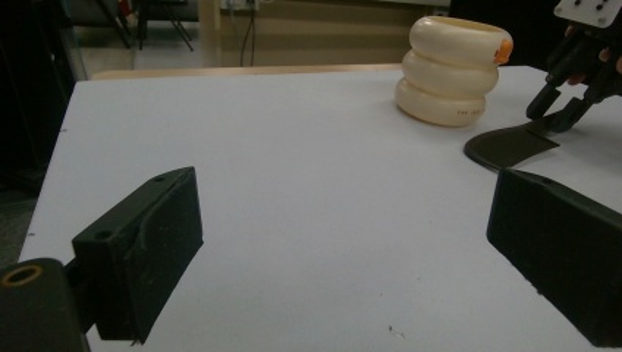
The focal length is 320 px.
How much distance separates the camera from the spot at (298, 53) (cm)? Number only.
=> 163.1
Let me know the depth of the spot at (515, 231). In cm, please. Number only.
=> 8.7
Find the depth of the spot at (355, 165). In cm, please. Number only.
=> 26.7
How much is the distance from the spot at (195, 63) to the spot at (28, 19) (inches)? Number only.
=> 64.6
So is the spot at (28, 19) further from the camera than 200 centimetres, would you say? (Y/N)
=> N
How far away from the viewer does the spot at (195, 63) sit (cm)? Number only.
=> 263.8
